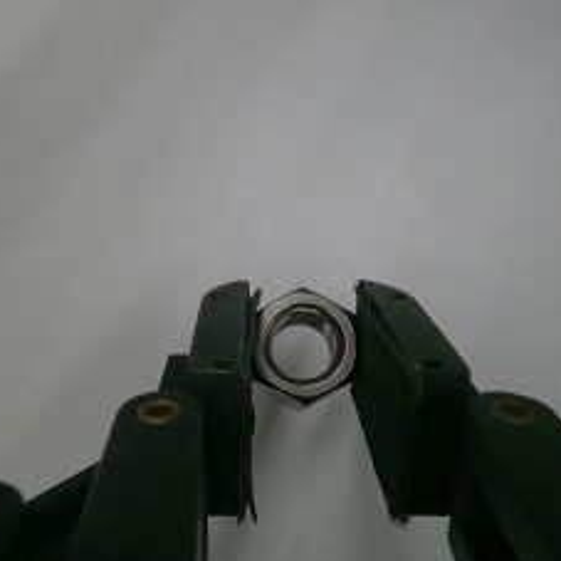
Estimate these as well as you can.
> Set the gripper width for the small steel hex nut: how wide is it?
roughly 0.7 in
